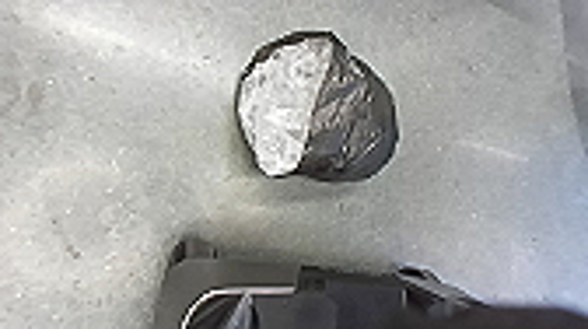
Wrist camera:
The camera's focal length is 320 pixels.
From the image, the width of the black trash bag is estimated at 32.6 centimetres.
